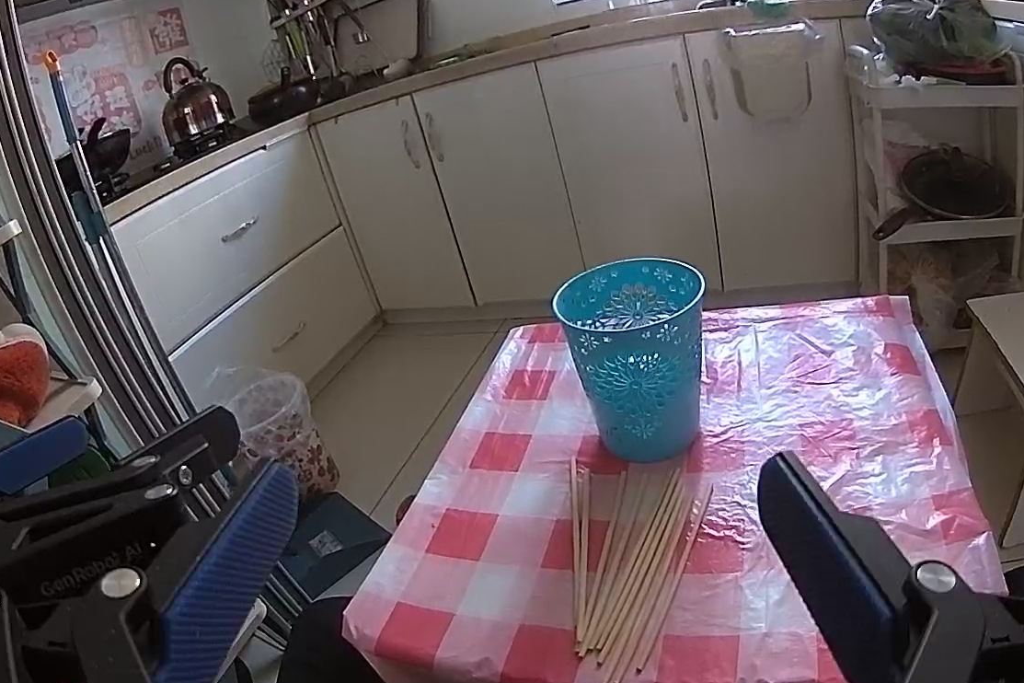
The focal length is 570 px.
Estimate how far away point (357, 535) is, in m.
1.070
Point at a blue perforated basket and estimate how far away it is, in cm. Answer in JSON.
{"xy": [621, 333], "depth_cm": 43.6}
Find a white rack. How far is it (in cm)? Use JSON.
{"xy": [872, 97], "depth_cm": 86.1}
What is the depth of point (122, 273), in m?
0.716
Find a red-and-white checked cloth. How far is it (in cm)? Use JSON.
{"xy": [463, 612], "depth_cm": 40.3}
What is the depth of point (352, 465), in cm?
131.5
